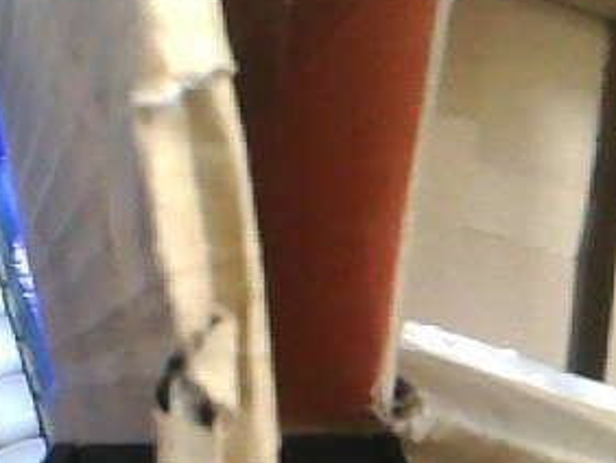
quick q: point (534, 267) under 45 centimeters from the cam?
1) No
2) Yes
2
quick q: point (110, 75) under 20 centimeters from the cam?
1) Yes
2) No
1
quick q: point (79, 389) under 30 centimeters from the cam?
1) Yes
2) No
1
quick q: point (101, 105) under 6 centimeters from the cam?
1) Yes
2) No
2
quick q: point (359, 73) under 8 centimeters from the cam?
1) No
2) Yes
1
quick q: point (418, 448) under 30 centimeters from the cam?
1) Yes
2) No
1
